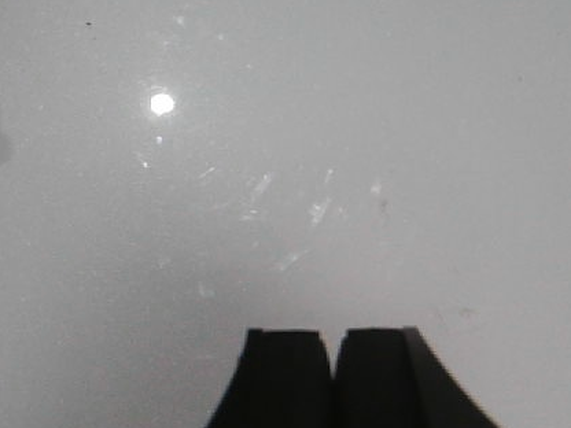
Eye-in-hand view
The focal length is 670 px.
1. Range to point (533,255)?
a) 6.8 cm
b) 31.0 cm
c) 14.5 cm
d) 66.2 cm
b
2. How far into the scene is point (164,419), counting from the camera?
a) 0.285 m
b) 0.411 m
a
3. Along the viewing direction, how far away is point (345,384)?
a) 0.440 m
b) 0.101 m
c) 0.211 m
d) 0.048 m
b
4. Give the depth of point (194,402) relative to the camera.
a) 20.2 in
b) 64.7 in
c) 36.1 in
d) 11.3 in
d
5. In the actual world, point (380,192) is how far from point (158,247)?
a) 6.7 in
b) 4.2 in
b
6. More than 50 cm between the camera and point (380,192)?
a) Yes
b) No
b
